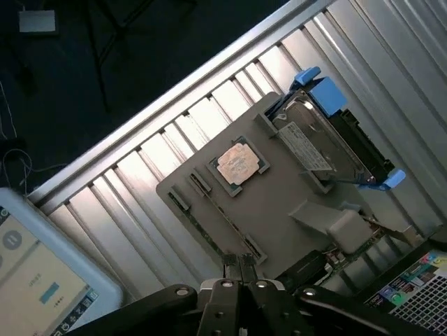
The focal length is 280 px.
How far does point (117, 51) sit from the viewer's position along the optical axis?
1195mm

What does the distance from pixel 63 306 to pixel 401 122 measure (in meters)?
0.50

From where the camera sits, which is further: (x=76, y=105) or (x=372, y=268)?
(x=76, y=105)

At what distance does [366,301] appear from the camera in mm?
353

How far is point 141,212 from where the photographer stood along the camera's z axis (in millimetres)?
370

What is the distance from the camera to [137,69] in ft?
3.90

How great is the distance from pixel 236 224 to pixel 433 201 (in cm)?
27.8

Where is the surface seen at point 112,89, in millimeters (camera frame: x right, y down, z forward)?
(-477, -353, 1188)

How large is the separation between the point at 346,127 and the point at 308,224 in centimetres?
11.9

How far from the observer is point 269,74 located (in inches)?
14.85

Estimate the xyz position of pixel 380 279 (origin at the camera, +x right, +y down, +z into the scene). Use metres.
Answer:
(0.207, 0.142, 0.357)

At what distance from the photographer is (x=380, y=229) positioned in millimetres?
290

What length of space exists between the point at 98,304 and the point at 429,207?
45.6 centimetres

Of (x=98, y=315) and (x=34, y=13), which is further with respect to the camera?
(x=34, y=13)

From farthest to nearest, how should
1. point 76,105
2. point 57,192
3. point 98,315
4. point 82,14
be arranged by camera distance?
point 76,105, point 82,14, point 57,192, point 98,315

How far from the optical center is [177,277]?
0.37 metres

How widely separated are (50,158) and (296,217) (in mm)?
1199

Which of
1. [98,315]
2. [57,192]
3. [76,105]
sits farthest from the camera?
[76,105]

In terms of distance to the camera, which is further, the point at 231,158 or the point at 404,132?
the point at 404,132

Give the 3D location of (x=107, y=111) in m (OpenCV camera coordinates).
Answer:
(-0.500, -0.258, 1.186)

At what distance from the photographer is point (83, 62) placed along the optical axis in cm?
120.1

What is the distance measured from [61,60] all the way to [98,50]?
7.09 inches

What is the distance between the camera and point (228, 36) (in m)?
1.20
